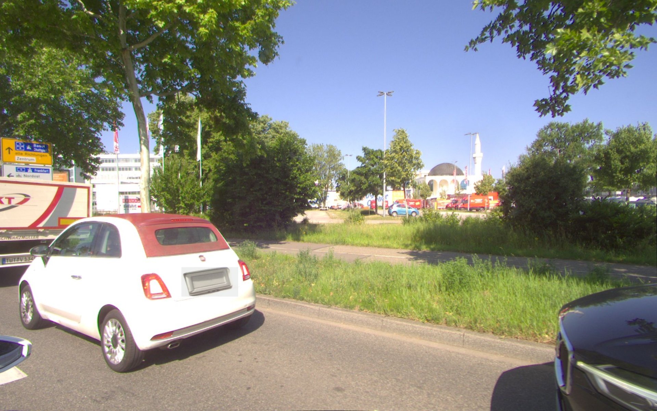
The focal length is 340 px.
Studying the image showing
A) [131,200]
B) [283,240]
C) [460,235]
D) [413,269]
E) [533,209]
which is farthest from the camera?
[131,200]

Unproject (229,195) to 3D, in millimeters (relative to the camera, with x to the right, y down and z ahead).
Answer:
(-5314, -863, 17860)

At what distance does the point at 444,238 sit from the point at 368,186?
961 inches

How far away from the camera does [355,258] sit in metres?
9.34

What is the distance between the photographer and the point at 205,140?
5850 cm

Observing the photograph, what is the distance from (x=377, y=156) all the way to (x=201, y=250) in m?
35.8

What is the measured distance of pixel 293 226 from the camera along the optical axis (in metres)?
19.0

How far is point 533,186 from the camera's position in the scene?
11.7 meters

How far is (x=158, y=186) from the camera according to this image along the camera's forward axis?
75.0 feet

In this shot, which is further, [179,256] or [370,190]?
[370,190]

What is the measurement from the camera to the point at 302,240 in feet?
50.2

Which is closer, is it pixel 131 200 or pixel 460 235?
pixel 460 235

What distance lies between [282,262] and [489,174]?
153ft

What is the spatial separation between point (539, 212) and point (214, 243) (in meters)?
11.4

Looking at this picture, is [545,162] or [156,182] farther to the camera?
[156,182]

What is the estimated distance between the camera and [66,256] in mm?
3996

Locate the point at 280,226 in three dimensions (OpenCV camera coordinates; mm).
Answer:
(-2645, 773, 18364)

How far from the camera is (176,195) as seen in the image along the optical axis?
75.9ft

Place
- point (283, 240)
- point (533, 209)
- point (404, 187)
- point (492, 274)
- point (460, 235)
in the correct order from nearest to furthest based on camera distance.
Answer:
point (492, 274) < point (533, 209) < point (460, 235) < point (283, 240) < point (404, 187)

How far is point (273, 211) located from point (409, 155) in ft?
33.5

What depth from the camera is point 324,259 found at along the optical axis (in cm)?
951

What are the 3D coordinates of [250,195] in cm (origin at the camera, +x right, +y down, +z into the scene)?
(-396, -77, 1688)

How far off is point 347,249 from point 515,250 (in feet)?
18.3
